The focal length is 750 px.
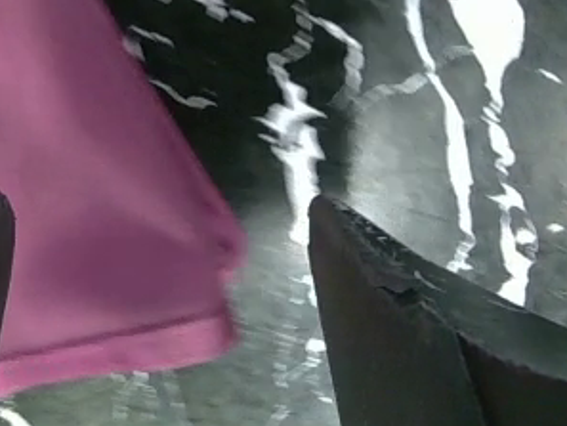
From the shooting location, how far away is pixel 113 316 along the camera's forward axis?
0.179 metres

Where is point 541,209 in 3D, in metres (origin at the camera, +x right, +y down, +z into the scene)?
(0.059, -0.002, 0.183)

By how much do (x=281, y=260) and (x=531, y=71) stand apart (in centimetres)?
7.0

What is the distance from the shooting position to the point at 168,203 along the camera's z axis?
0.171 meters

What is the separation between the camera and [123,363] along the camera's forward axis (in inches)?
7.26

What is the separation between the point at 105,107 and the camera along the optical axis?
0.160 meters

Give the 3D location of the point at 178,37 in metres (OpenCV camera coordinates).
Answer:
(-0.023, -0.038, 0.157)

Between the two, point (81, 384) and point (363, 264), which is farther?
point (81, 384)

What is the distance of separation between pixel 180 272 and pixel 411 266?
0.076 m

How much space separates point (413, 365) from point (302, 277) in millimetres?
88

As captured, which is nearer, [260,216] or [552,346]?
[552,346]

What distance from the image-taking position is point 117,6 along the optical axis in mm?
153

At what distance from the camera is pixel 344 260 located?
0.131m

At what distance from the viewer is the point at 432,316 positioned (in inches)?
3.74

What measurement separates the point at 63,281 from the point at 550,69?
0.120 metres

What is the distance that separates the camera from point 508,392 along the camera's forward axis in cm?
7.1

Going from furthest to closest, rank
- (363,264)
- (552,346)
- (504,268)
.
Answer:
(504,268)
(363,264)
(552,346)

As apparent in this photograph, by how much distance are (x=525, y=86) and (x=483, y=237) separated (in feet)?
0.121

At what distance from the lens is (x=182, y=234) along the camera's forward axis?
173mm

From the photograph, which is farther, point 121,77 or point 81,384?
point 81,384

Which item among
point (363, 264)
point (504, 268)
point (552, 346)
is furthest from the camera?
point (504, 268)

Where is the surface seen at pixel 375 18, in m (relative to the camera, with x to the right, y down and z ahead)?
(0.020, -0.042, 0.161)
